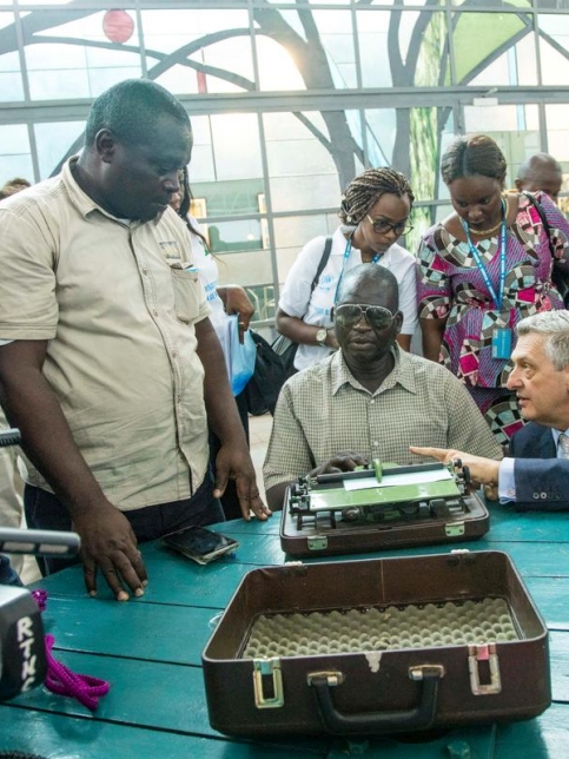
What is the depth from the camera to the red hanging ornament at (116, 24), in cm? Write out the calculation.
Edges: (118, 9), (118, 44)
Real size across the view ≈ 25.9 cm
Size in pixels = 44 - 9 = 35 px
Focal length ≈ 790 px
Distance = focal length · real size / size in pixels = 790 · 25.9 / 35 = 584.6 cm
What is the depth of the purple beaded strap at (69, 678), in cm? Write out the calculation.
Edges: (45, 638), (108, 692)
Real size across the view ≈ 13.2 cm
Size in pixels = √((108 - 45)² + (692 - 638)²) = 83 px
Distance = focal length · real size / size in pixels = 790 · 13.2 / 83 = 125.6 cm
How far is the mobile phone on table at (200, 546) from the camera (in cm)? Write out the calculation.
Edges: (163, 539), (238, 544)
Real size across the view ≈ 17.5 cm
Size in pixels = √((238 - 163)² + (544 - 539)²) = 75 px
Distance = focal length · real size / size in pixels = 790 · 17.5 / 75 = 184.3 cm
